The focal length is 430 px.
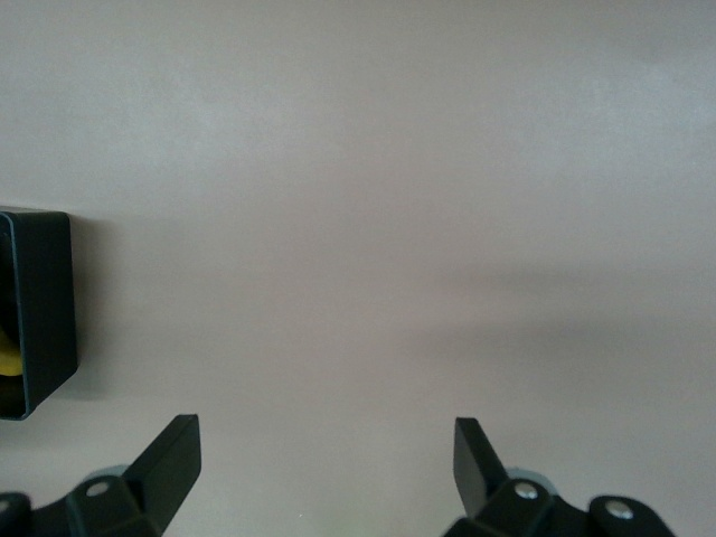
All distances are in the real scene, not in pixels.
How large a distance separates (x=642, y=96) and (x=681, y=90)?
1.74 inches

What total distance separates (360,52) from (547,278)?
14.04 inches

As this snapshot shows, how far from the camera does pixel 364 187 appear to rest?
1.737 feet

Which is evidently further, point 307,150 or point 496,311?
point 496,311

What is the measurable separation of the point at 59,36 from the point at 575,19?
0.597 m

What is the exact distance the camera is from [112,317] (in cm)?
56.9

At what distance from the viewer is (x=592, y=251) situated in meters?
0.539

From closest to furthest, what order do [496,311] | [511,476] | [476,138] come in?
[476,138]
[496,311]
[511,476]

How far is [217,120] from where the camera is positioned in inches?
20.36

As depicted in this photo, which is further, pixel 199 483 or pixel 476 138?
pixel 199 483

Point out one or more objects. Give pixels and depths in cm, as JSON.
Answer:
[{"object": "box", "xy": [38, 314], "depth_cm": 49.2}]

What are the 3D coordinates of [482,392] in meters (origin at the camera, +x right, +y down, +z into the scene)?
(0.163, 0.163, 0.578)

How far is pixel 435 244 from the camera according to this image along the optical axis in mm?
541

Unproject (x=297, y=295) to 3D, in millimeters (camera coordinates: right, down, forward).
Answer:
(-82, 33, 558)

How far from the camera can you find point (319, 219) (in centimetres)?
53.8

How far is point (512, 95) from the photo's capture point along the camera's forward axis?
505 millimetres

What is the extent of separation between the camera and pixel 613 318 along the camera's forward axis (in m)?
0.555

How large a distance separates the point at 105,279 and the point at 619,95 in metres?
0.673
